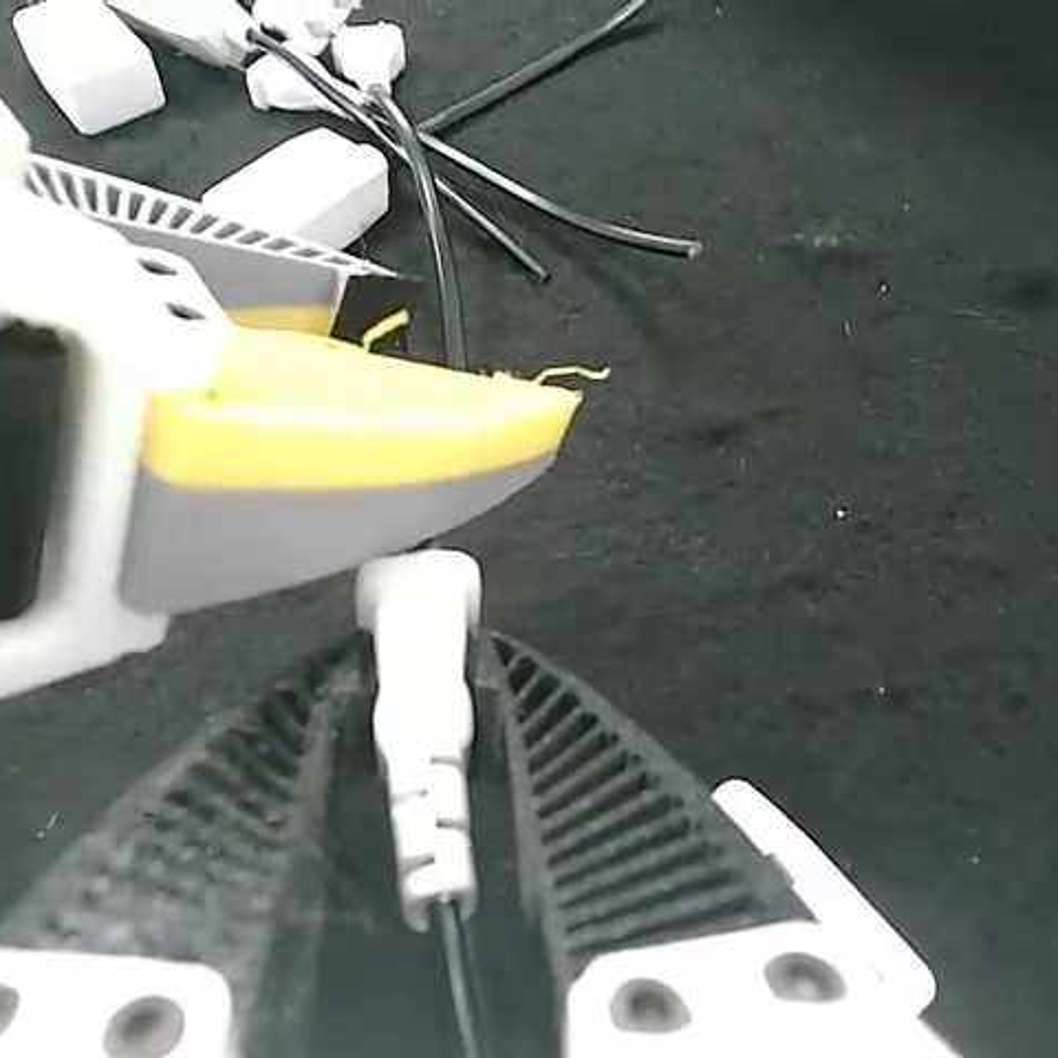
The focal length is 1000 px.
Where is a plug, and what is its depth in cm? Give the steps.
Position in the image: (369, 54)
Edges: (333, 57), (404, 57)
Apparent span = 404 - 333 = 71 px
Real span ≈ 2.4 cm
Distance = focal length * real span / apparent span = 1000 * 2.4 / 71 = 33.8 cm
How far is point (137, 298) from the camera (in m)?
0.09
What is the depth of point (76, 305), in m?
0.09
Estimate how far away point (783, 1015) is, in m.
0.07
